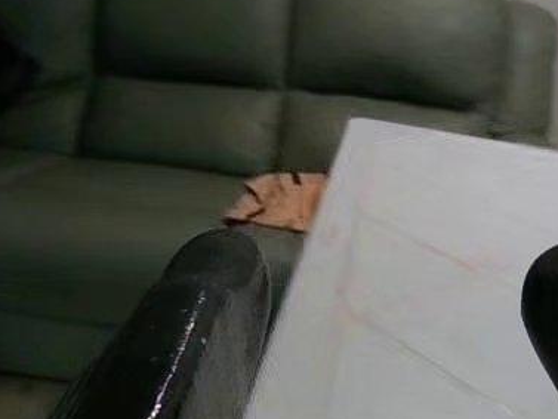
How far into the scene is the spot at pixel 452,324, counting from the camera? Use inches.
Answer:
Approximately 13.7 inches
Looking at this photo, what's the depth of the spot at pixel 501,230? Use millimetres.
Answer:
Approximately 485 millimetres
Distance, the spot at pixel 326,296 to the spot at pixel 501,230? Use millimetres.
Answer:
Approximately 200 millimetres
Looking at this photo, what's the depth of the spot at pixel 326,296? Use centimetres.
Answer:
Approximately 36.6 centimetres
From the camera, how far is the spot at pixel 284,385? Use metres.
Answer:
Approximately 0.287 metres
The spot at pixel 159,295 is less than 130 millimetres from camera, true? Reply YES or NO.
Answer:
YES
